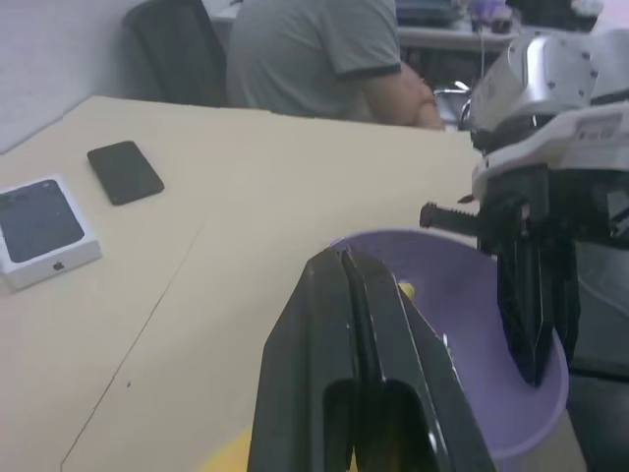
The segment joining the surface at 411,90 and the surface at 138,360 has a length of 75.0 cm.
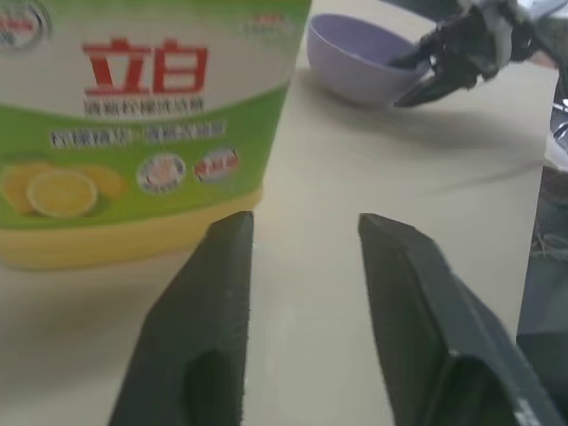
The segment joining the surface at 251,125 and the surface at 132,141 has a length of 5.1 cm.
